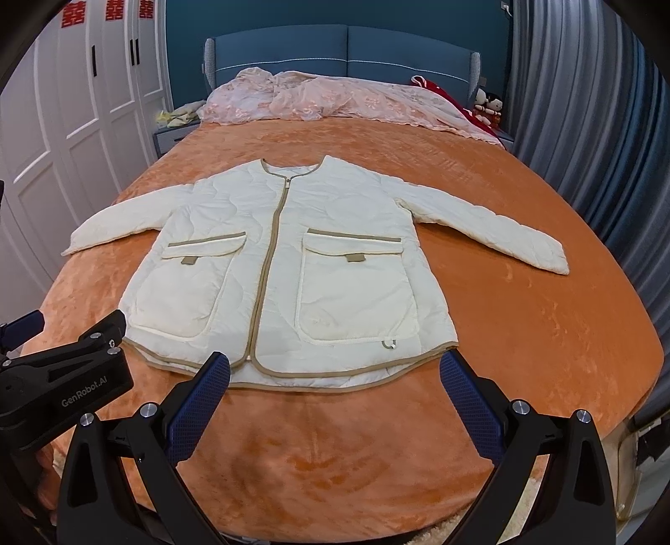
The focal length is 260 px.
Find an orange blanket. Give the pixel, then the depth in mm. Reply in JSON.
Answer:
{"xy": [336, 452], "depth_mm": 238}

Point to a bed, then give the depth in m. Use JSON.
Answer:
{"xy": [522, 336], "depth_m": 0.338}

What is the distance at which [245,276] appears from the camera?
38.1cm

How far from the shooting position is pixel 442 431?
252 mm

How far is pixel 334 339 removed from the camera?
0.31 meters

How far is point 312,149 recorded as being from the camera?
79.1 cm

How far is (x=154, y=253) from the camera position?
405 mm

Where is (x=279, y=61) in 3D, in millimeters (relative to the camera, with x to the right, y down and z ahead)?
(-373, -1426, 1197)

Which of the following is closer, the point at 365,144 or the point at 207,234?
the point at 207,234

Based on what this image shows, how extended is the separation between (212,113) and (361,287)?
4.646ft

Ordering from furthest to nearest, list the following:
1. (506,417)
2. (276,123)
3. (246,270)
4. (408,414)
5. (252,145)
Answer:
1. (276,123)
2. (252,145)
3. (246,270)
4. (408,414)
5. (506,417)

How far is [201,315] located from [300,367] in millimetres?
158

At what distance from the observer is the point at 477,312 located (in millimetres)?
367

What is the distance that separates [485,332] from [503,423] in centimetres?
33.1

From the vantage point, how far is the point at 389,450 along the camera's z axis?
9.46 inches

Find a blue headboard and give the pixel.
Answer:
(347, 48)

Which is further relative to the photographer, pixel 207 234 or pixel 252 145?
pixel 252 145

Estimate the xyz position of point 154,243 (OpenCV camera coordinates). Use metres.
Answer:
(-0.365, -0.078, 0.423)

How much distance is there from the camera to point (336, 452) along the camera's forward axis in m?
0.24

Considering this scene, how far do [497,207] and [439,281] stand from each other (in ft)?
1.35
